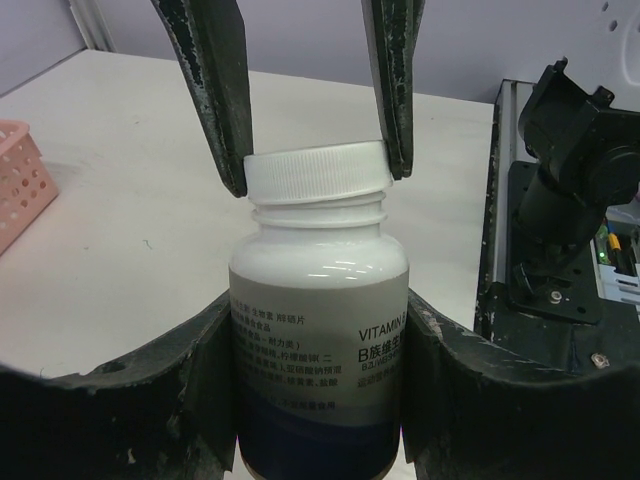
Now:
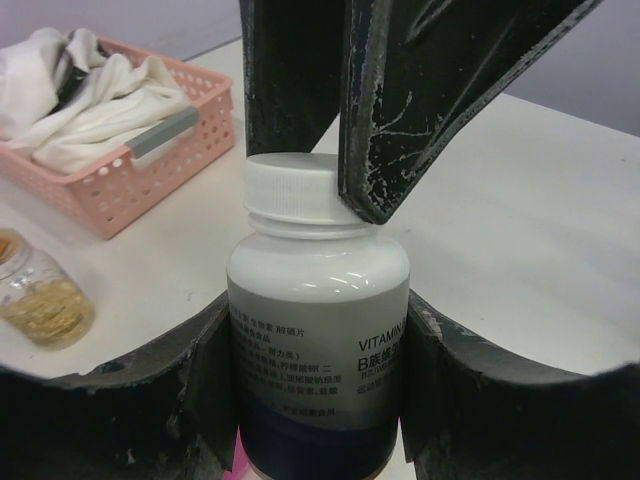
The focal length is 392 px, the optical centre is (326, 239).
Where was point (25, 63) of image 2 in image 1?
out of view
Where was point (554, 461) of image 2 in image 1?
on the gripper
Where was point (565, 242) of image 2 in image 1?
[402, 202]
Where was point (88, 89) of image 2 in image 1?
out of view
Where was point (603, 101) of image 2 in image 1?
hidden
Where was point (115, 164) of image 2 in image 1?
out of view
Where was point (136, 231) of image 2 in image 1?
out of view
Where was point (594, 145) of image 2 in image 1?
hidden
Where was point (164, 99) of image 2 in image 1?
out of view
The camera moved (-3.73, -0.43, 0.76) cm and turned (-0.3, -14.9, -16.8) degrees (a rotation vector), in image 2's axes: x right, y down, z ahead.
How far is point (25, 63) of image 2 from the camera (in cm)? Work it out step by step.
In image 1: out of view, so can't triangulate
Depth by eye ~ 37.7 cm
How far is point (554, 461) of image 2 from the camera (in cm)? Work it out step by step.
In image 1: it moves with the camera, so can't triangulate
Depth by eye ~ 4.6 cm
